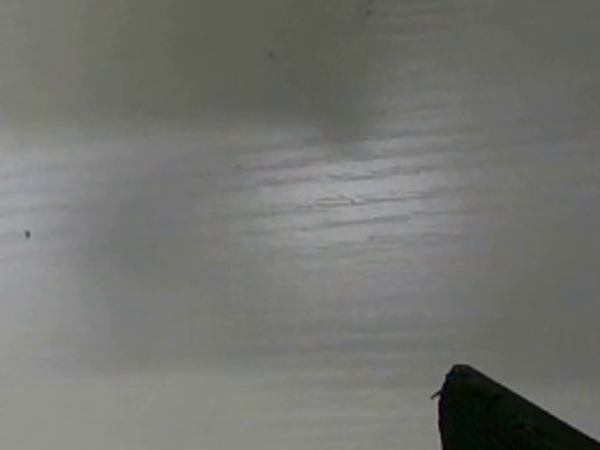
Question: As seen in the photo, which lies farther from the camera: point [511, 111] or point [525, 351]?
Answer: Point [525, 351].

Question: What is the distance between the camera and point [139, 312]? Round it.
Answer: It's 20 centimeters away.

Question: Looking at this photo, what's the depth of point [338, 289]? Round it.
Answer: I'd estimate 20 centimeters.

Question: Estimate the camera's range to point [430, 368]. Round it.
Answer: Maybe 21 centimeters.

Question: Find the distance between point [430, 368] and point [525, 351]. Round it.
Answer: The distance is about 2 centimeters.

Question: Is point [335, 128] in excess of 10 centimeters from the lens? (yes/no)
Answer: yes

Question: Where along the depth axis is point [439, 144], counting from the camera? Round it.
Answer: 19 centimeters.

